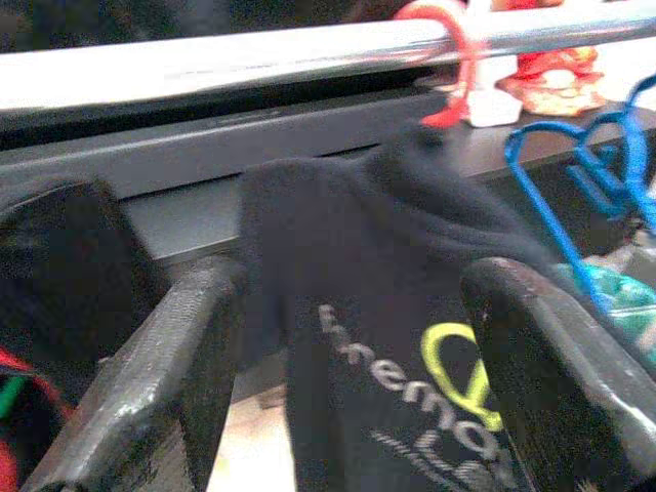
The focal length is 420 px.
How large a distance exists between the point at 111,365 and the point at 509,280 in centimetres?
7.3

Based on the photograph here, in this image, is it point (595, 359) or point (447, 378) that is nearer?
point (595, 359)

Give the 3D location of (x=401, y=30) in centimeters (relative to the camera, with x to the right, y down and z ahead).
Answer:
(3.0, -9.2, 18.0)

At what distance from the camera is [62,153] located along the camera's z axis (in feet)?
1.95

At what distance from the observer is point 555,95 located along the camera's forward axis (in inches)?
35.89

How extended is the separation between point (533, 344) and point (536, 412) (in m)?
0.01

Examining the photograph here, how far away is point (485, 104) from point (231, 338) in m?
0.91

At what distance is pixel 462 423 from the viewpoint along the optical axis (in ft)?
0.74

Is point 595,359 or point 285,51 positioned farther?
point 285,51

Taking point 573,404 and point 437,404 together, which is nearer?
point 573,404

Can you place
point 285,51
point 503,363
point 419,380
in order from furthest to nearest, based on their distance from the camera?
point 419,380 > point 285,51 > point 503,363

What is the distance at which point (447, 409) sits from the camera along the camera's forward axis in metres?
0.22

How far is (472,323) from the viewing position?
0.10 meters

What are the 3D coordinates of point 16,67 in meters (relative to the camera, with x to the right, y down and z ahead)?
(-0.104, -0.058, 0.138)

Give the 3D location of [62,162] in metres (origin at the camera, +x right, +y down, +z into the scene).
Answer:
(-0.375, -0.112, 0.582)

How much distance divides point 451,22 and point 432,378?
173 millimetres

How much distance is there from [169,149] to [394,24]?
0.53m

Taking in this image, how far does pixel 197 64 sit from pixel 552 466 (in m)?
0.16

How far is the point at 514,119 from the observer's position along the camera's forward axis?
2.877 feet

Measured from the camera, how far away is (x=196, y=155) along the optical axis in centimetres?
65.0

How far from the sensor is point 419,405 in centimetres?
23.6

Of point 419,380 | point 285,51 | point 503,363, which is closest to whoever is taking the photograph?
point 503,363

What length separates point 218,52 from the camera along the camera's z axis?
0.518ft
